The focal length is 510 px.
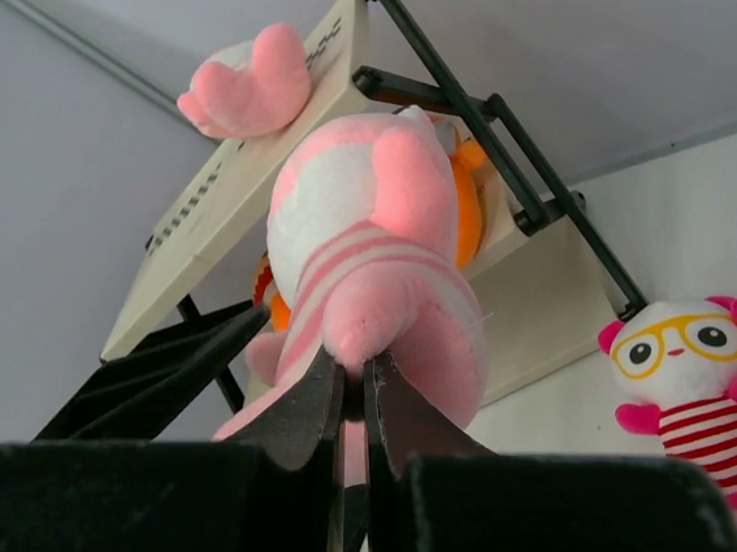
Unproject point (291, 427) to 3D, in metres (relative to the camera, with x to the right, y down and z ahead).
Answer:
(-0.012, 0.024, 0.080)

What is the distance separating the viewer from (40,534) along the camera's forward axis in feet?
0.10

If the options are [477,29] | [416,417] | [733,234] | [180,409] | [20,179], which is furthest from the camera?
[20,179]

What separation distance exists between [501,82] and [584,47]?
112 mm

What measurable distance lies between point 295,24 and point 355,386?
70.1 centimetres

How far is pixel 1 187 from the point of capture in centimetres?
75.2

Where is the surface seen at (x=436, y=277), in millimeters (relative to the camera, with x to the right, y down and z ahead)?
(20, 0, 149)

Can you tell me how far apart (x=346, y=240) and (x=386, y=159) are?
0.104 ft

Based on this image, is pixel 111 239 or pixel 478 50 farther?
pixel 111 239

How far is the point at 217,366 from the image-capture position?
194 mm

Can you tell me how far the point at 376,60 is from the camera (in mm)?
693

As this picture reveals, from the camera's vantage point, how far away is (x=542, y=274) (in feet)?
2.29

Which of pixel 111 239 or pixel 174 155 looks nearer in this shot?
pixel 111 239

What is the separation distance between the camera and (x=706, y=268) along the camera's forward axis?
0.55 meters

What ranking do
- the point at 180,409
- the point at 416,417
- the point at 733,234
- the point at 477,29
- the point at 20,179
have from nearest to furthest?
the point at 416,417 < the point at 180,409 < the point at 733,234 < the point at 477,29 < the point at 20,179

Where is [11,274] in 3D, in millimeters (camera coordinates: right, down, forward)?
(-526, -2, 743)

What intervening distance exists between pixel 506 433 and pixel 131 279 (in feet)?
2.08

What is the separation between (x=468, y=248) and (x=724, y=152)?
1.237ft

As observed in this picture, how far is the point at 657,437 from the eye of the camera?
0.51 m

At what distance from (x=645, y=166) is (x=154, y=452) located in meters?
0.77

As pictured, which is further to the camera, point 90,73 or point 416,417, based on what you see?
point 90,73

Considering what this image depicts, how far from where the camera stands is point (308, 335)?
0.15 m

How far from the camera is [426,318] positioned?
0.14 metres
